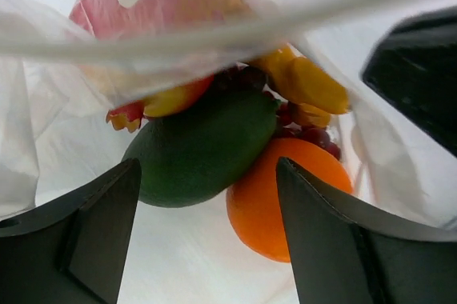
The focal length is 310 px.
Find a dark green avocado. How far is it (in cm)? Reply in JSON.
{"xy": [201, 150], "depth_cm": 16.1}
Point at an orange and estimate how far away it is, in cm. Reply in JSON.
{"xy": [258, 202], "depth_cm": 17.0}
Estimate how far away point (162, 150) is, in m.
0.165
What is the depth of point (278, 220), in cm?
16.5
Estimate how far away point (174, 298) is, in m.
0.252
